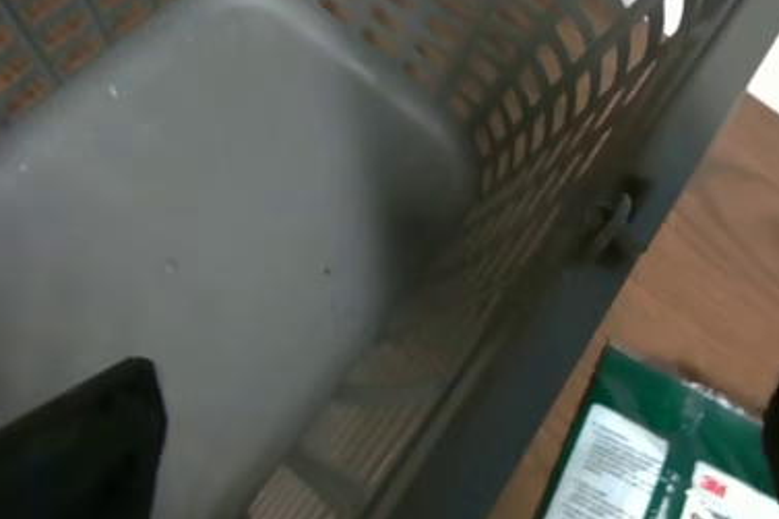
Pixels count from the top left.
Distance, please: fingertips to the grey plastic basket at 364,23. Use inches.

14.6 inches

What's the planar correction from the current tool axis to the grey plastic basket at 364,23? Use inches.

2.7 inches left, then 1.5 inches down

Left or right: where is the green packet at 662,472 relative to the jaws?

right

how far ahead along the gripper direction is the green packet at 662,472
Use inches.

8.2 inches

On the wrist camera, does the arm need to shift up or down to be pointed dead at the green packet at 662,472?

down

